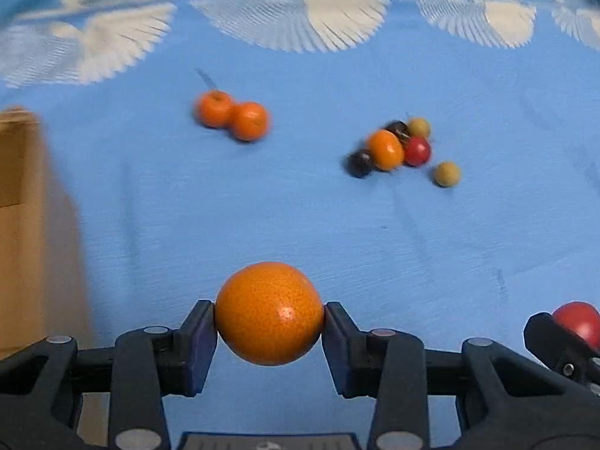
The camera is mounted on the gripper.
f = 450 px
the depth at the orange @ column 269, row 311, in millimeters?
132
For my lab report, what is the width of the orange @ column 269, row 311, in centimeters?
3
